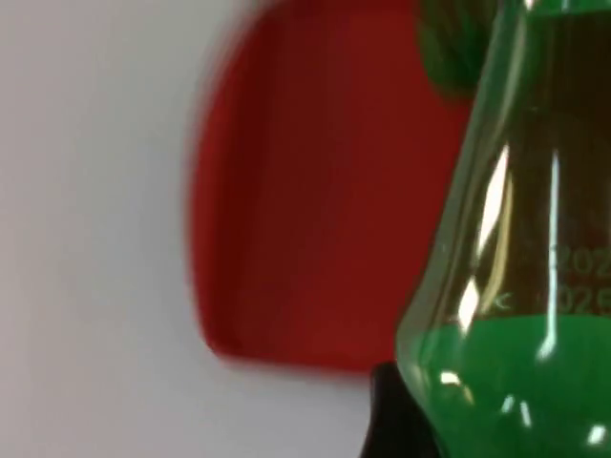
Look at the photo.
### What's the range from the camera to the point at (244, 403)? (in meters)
0.340 metres

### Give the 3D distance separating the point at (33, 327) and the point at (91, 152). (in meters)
0.142 metres

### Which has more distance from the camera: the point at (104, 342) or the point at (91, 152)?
the point at (91, 152)

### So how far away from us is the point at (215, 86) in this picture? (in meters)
0.437 metres

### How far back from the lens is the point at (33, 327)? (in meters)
0.406 metres

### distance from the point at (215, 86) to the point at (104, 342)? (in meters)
0.201 metres

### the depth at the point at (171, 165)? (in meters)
0.431 metres

